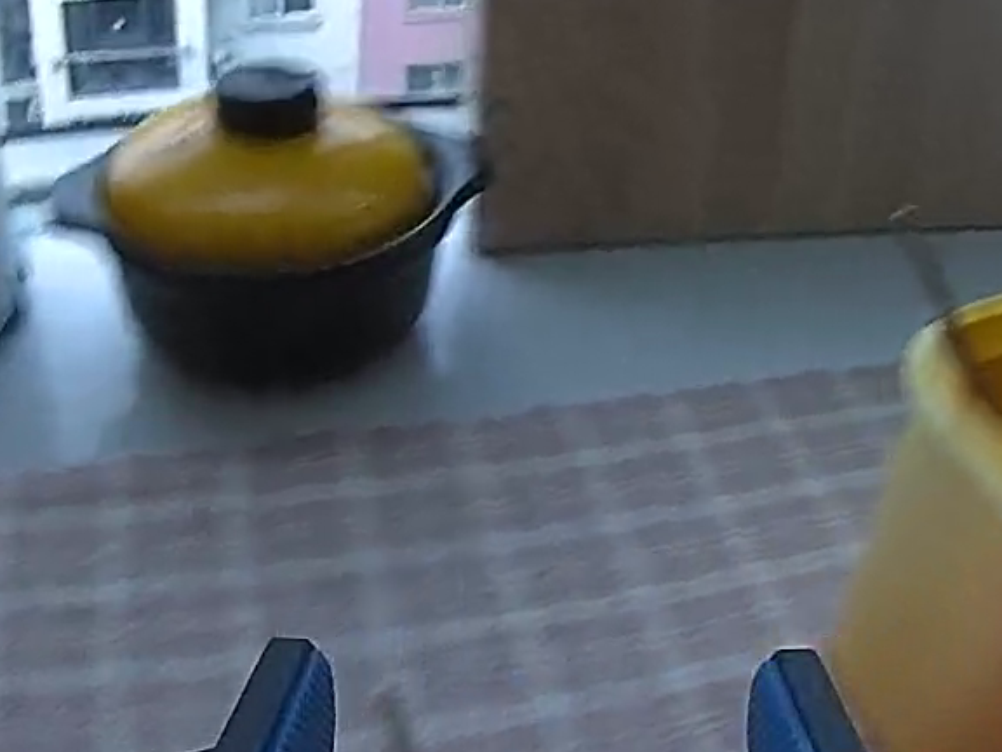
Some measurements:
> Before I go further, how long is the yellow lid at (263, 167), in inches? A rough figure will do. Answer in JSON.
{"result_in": 6}
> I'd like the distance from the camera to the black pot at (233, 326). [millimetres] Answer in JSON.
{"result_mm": 434}
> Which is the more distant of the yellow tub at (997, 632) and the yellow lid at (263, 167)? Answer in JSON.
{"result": "yellow lid"}
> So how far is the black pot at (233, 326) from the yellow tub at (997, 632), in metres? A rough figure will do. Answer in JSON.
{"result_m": 0.31}
